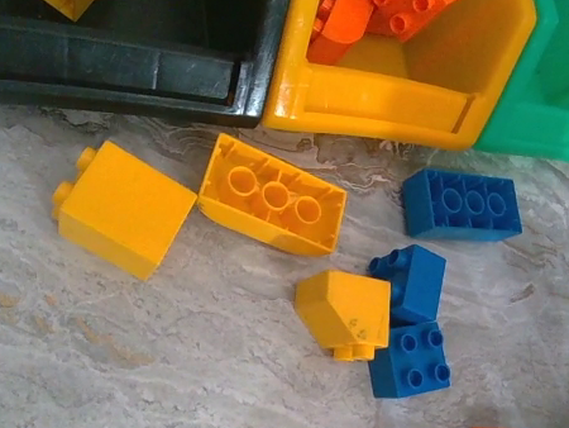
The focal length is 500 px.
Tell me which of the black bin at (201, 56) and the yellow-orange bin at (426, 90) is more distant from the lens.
yellow-orange bin

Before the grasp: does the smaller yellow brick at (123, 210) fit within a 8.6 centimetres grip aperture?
yes

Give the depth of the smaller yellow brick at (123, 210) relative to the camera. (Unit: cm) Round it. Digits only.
18

